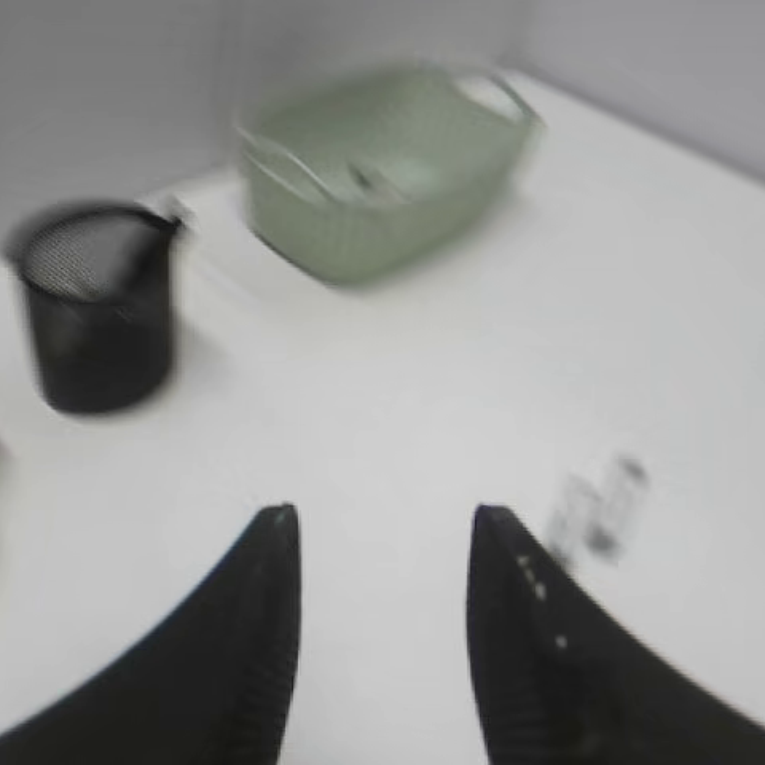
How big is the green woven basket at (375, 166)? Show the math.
True size ≈ 23.6 cm
Opposite edges: (251, 217), (536, 115)
Size in pixels = √((536 - 251)² + (217 - 115)²) = 303 px
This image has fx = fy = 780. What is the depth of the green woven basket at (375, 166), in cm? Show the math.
Distance from the camera = focal length · true size / size in pixels = 780 · 23.6 / 303 = 60.8 cm
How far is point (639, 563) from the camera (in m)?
0.40
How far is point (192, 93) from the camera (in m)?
0.59
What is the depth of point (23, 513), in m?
0.39
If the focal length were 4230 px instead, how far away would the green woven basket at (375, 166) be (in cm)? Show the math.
Distance from the camera = focal length · true size / size in pixels = 4230 · 23.6 / 303 = 329.5 cm
